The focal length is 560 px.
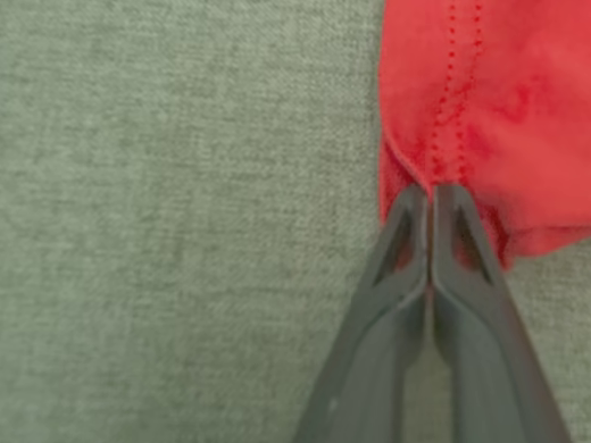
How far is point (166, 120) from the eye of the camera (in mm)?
102

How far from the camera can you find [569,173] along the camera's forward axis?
0.094 metres

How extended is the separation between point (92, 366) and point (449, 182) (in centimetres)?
6.3

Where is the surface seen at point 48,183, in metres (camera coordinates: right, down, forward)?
(-0.040, -0.007, 0.101)

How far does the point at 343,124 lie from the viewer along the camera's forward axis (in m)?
0.099

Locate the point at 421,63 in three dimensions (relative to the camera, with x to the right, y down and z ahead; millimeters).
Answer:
(23, -30, 99)

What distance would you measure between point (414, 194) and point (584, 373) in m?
0.041

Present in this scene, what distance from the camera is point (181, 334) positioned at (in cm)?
9.4

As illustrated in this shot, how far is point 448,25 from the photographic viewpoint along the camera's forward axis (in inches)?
3.93

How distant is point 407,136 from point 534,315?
38 millimetres

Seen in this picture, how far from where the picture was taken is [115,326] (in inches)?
3.75

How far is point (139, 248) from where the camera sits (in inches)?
3.83

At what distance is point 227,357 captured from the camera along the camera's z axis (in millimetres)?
93

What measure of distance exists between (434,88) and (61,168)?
65 millimetres

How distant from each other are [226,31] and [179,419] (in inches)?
2.61

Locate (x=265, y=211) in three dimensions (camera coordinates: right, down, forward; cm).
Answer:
(-0.5, -0.2, 9.7)

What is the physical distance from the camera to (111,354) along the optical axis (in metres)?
0.094
